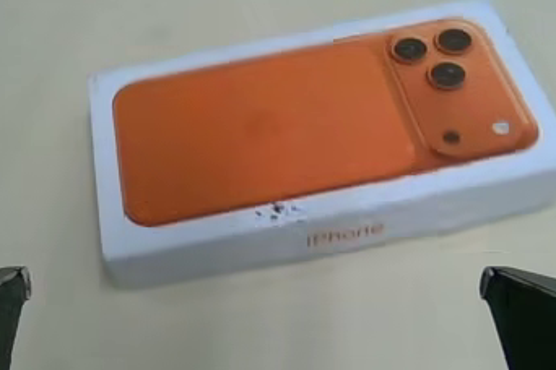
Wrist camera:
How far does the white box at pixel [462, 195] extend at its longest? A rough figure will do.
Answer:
~17 centimetres
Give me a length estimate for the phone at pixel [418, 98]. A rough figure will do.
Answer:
~15 centimetres
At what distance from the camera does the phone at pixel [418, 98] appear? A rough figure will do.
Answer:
~23 centimetres
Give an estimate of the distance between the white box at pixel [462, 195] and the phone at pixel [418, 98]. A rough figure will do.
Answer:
~4 centimetres
